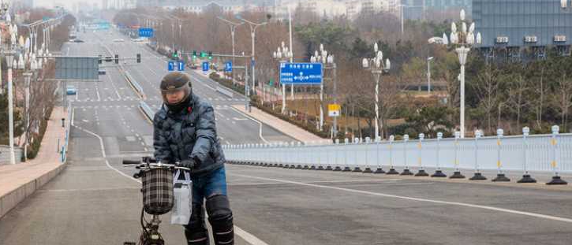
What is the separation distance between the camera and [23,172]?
3235cm

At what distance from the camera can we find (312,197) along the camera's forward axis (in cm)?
1849

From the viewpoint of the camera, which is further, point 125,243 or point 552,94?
point 552,94

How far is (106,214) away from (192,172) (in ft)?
23.7

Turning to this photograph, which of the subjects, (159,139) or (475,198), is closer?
(159,139)

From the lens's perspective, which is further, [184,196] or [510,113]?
[510,113]

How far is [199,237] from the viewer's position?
343 inches

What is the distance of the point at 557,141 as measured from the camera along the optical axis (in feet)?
77.7

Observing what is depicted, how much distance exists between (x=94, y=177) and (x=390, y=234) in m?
24.8

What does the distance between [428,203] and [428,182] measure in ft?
30.7

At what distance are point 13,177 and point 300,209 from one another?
12.3m

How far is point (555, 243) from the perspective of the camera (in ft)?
34.3

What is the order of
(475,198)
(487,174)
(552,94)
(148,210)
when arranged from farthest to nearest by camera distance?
(552,94)
(487,174)
(475,198)
(148,210)

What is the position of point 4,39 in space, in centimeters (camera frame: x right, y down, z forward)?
(-1445, -425, 5545)

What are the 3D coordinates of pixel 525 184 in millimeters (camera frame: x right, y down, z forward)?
(5027, 1306, 22869)

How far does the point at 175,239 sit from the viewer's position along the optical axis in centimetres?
1233

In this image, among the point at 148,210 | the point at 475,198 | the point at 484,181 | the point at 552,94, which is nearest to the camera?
the point at 148,210

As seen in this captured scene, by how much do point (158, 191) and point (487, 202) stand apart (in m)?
8.71

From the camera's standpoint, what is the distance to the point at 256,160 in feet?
216

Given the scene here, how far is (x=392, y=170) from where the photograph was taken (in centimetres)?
3831

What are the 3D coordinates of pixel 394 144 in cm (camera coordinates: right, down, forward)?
(379, 77, 3814)

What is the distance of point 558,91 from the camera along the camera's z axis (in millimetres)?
74260

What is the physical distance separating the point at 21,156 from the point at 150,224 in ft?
207
